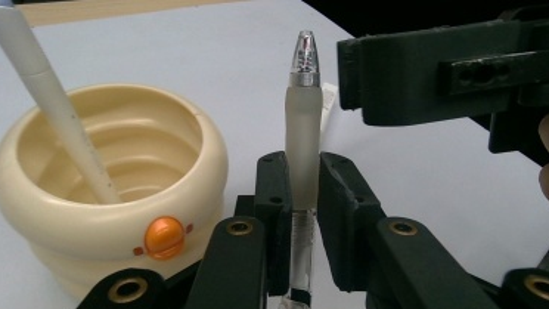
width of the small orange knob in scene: 1.5 cm.
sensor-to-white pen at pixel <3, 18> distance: 11.5 cm.
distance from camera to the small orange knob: 12.9 cm.
